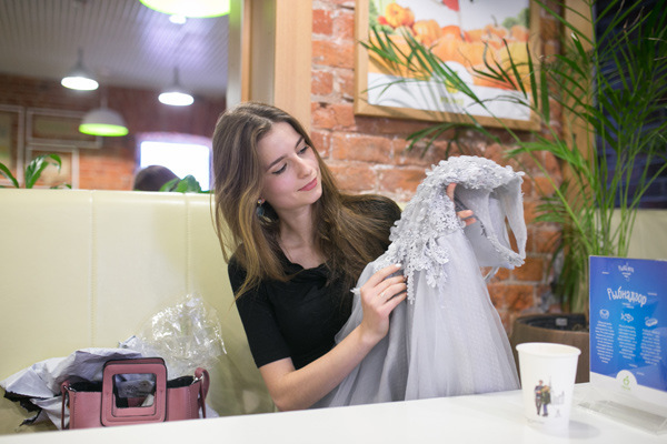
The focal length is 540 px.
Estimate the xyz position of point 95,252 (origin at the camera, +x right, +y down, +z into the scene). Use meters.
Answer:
(-0.64, 0.08, 1.43)

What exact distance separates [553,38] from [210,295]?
1.73m

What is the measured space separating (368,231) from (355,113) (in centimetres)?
63

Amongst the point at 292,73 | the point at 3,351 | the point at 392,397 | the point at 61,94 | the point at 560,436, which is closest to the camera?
the point at 560,436

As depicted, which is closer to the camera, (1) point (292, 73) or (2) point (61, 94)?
(1) point (292, 73)

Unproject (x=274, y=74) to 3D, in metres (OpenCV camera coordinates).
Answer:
(-0.20, -0.50, 1.81)

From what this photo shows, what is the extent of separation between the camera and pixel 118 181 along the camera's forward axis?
138 inches

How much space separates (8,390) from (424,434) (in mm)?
1078

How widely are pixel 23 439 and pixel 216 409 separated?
926 millimetres

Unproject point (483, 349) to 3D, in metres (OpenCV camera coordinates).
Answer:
(0.26, 0.22, 0.94)

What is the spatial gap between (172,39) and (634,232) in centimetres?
333

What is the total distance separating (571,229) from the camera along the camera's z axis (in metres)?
2.18

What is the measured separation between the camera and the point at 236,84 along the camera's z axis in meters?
2.08

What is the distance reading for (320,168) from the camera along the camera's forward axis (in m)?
1.48

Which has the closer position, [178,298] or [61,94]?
[178,298]

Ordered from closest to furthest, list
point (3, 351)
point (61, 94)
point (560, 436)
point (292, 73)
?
point (560, 436)
point (3, 351)
point (292, 73)
point (61, 94)

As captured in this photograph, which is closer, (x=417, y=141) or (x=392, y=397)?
(x=392, y=397)

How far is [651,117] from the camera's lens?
6.79 ft

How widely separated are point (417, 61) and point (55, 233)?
4.35ft

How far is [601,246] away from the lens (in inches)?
75.2

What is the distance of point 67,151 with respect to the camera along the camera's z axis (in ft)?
12.3

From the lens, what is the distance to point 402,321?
3.56ft

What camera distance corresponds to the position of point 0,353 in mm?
1327
